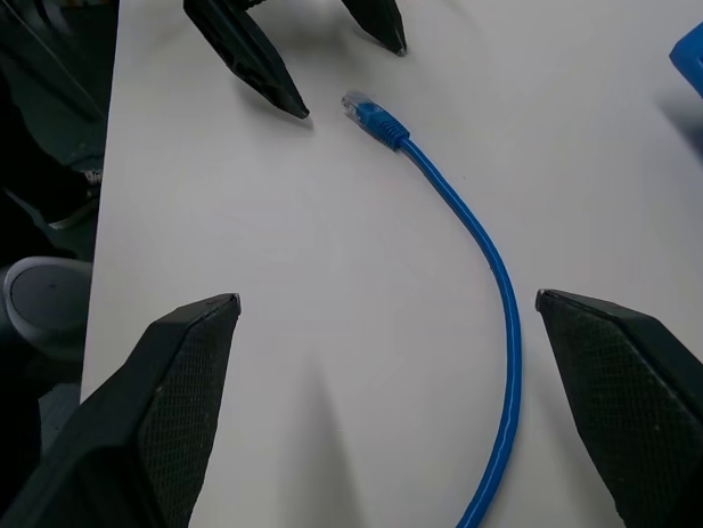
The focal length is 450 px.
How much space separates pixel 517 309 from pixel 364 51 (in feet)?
0.559

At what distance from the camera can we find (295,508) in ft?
0.443

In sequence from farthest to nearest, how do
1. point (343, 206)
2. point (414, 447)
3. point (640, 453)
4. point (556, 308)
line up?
point (343, 206) > point (414, 447) > point (556, 308) > point (640, 453)

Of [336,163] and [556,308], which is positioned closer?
[556,308]

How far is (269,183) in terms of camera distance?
0.208m

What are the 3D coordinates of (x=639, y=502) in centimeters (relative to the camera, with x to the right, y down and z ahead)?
(4.3, 3.6, 6.7)

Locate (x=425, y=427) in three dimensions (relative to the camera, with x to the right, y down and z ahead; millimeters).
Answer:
(23, 52, 142)

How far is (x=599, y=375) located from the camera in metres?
0.077

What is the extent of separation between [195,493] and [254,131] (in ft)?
0.611

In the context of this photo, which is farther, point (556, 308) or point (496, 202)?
point (496, 202)

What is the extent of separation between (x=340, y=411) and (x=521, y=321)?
0.070 meters

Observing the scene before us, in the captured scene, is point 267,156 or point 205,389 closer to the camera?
point 205,389

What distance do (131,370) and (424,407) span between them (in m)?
0.102

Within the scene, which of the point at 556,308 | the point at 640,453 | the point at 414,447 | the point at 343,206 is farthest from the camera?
the point at 343,206

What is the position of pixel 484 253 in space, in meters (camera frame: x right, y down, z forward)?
(0.051, -0.004, 0.173)

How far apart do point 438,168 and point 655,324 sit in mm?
139

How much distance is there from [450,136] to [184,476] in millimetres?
184

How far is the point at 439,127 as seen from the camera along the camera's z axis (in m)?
0.214

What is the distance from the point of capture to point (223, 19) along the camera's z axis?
20.3 centimetres

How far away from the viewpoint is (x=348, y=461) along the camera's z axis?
0.460 feet

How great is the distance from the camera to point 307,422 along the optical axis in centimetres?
14.7

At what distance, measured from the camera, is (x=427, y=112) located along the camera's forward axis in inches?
8.67

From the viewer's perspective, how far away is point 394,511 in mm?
131
